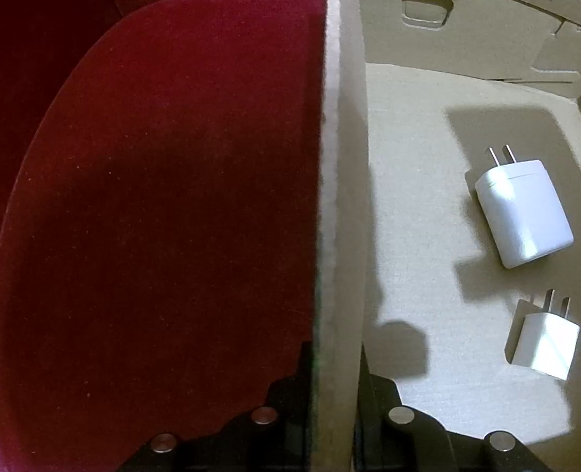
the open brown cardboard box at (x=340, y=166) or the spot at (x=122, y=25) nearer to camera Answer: open brown cardboard box at (x=340, y=166)
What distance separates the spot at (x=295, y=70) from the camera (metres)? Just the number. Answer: 0.205
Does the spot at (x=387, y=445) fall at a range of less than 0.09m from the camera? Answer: Yes.
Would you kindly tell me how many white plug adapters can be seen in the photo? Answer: There are two white plug adapters in view.
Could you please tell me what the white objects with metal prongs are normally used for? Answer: Charging electronic devices
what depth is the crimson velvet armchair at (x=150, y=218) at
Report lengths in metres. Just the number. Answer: 0.180
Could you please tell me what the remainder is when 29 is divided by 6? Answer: The remainder is 5.
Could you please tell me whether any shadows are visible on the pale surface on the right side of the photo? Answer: Yes, there are clear shadows on the pale surface.
